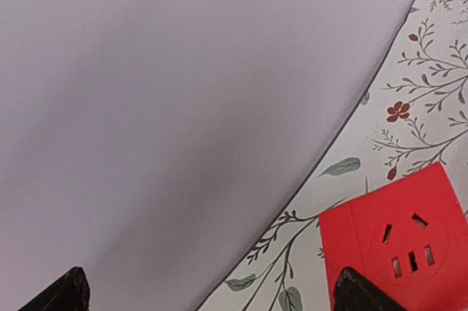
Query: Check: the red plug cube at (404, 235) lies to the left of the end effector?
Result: Nope
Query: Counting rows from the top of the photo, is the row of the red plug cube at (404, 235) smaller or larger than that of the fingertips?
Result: Smaller
